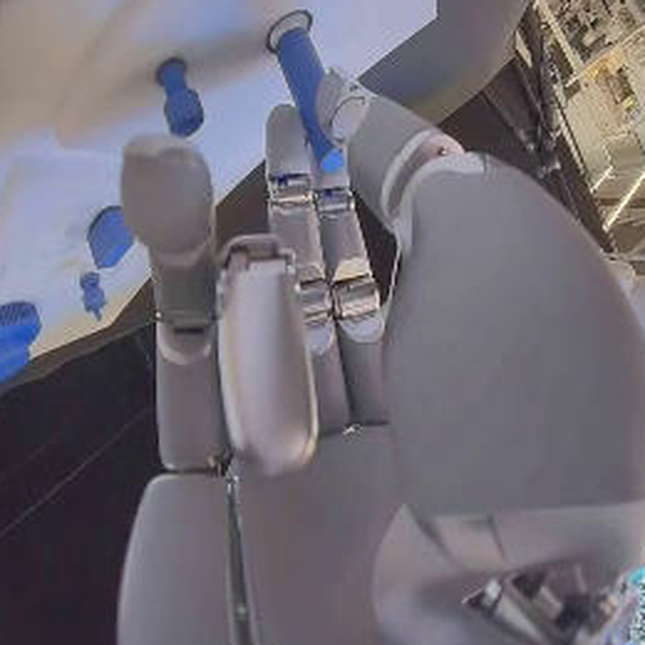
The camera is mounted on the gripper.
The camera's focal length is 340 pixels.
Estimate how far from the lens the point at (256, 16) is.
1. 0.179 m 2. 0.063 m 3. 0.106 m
3.

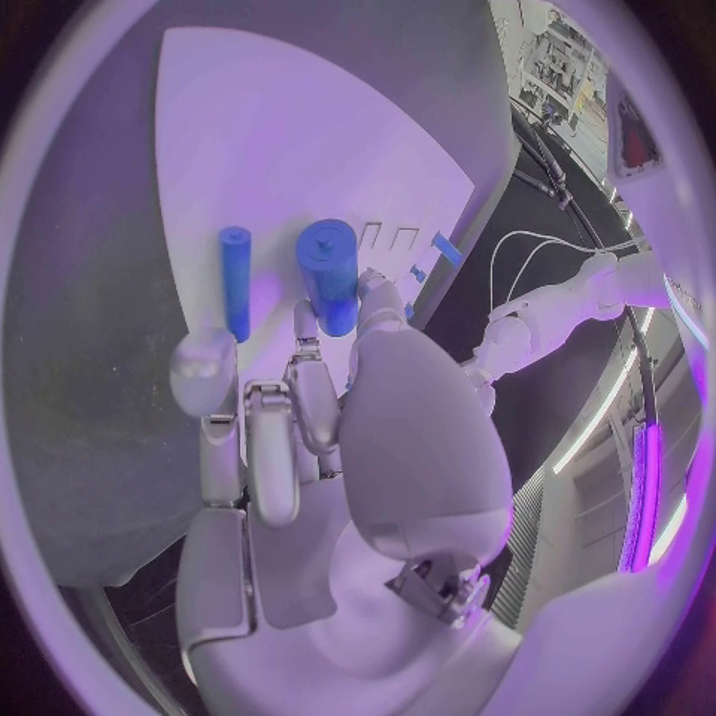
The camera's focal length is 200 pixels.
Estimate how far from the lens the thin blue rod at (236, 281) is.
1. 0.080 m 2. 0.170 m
1.

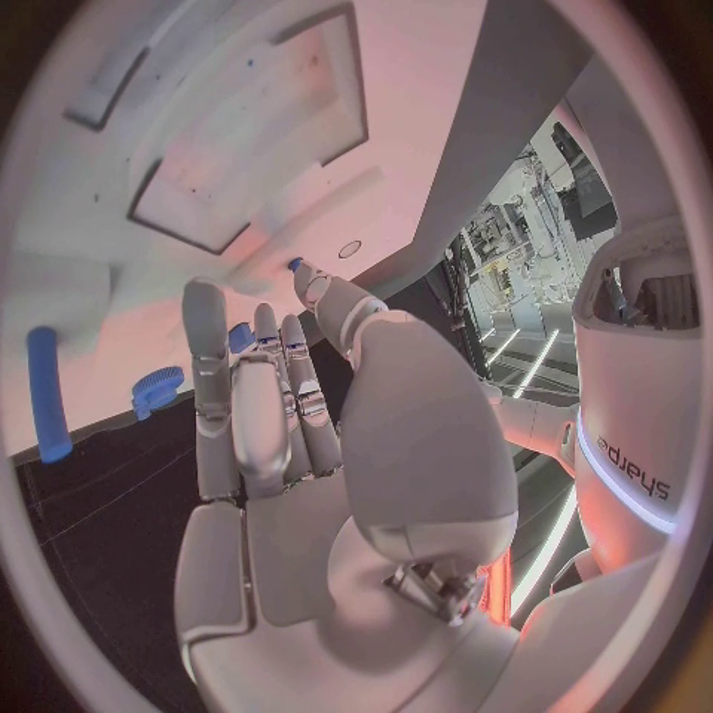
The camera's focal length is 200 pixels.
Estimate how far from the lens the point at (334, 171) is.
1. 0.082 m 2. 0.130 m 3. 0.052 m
1.

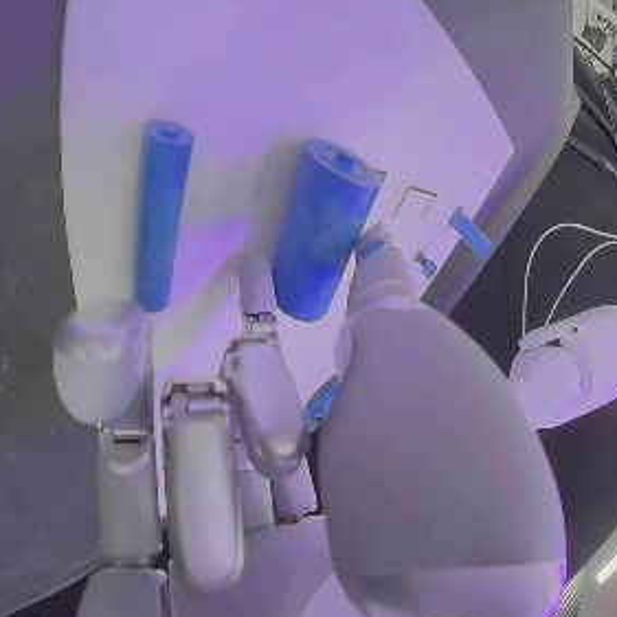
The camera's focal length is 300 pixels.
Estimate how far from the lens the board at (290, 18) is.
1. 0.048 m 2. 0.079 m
2.

